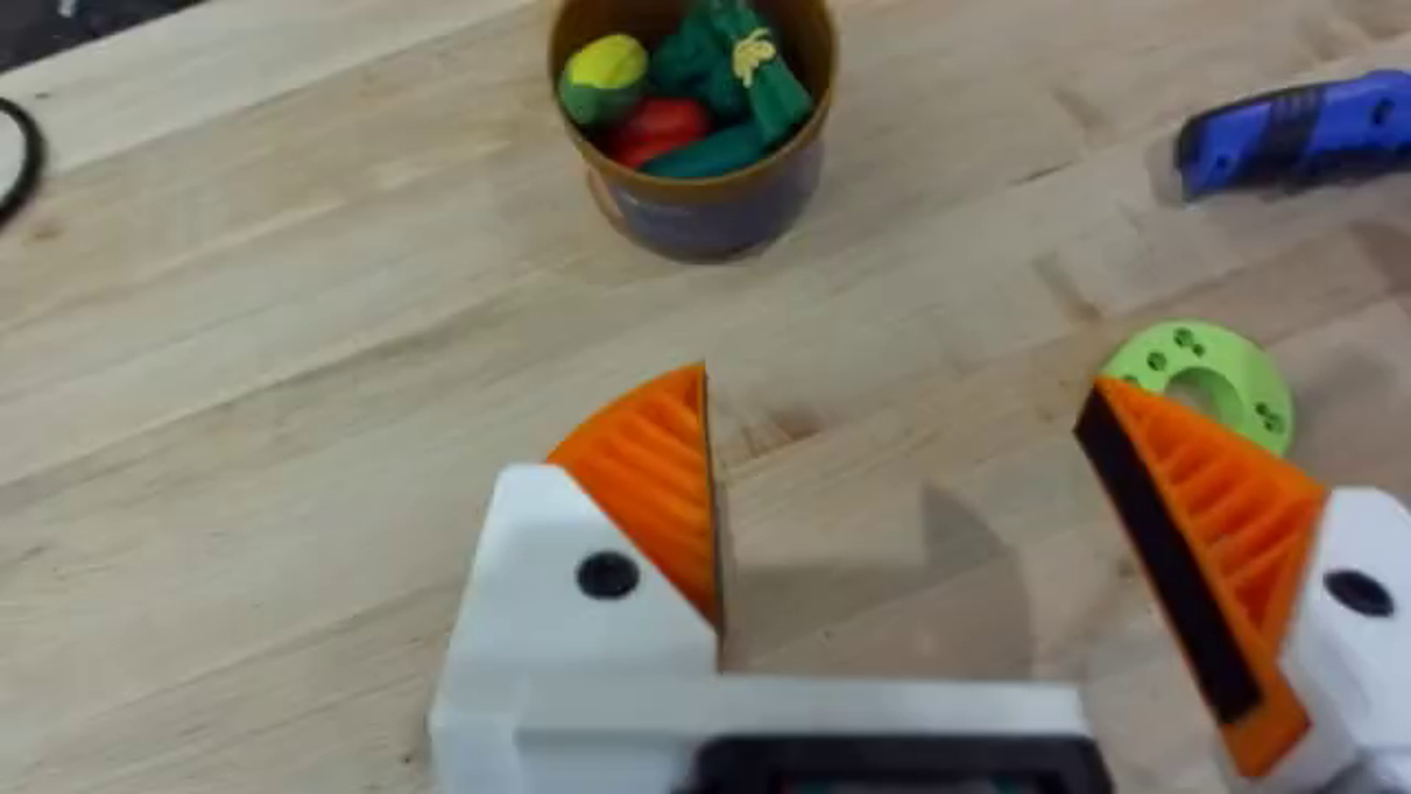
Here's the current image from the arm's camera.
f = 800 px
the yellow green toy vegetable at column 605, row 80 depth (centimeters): 34
